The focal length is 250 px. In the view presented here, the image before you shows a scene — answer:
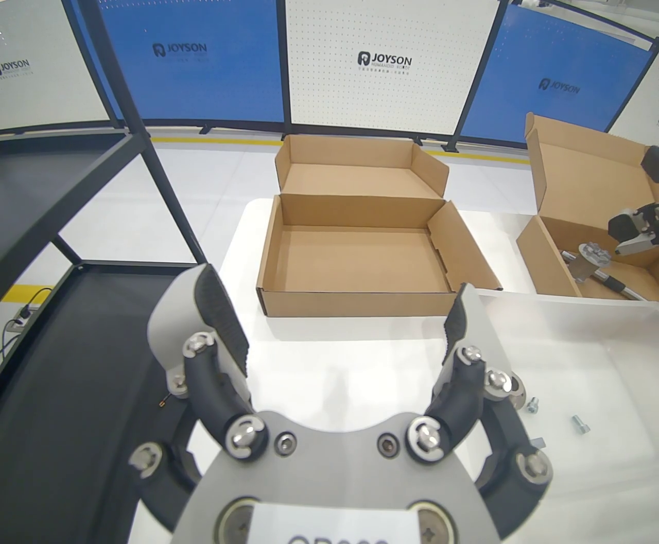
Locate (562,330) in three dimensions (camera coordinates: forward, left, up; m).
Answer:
(0.346, -0.350, -0.085)

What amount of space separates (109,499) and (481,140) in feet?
8.394

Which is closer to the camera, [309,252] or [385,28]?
[309,252]

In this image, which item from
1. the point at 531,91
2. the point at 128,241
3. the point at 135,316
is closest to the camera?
the point at 135,316

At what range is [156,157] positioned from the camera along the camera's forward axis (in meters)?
0.436

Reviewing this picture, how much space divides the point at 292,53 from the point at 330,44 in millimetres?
238

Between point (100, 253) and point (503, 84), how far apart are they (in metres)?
2.684

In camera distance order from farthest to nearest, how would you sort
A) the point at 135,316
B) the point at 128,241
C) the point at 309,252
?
the point at 128,241, the point at 135,316, the point at 309,252

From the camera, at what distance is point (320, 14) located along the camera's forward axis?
4.329ft

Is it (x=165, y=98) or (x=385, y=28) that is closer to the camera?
(x=385, y=28)

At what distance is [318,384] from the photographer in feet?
0.974

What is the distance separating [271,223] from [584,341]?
1.700 feet

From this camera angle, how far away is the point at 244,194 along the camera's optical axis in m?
1.533

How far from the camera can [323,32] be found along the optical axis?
138.7cm

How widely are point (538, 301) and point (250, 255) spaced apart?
42.7cm

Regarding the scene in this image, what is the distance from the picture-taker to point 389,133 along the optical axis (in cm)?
181.6

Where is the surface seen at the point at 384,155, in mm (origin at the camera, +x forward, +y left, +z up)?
(591, -136, 285)

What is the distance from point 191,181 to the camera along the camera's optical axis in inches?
62.64

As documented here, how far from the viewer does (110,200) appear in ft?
4.810

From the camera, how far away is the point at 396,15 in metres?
1.322

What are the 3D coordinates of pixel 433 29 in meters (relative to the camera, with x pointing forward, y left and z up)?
(1.364, -0.631, 1.460)

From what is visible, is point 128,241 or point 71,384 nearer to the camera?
point 71,384

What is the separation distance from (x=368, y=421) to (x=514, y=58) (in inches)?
90.40
